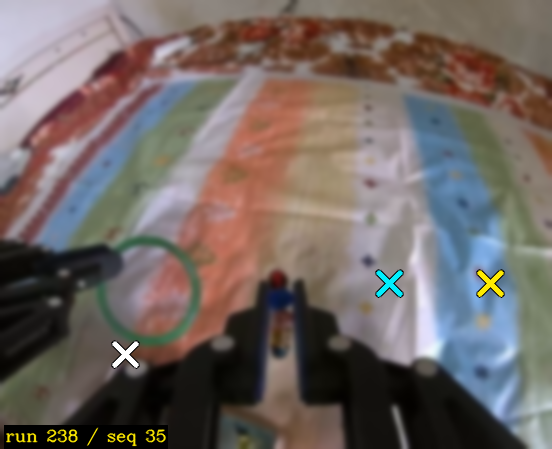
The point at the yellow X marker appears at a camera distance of 245 millimeters.
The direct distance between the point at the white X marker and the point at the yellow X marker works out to 409 millimeters.
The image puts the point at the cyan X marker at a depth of 265 millimeters.
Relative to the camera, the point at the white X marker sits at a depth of 234 millimeters.
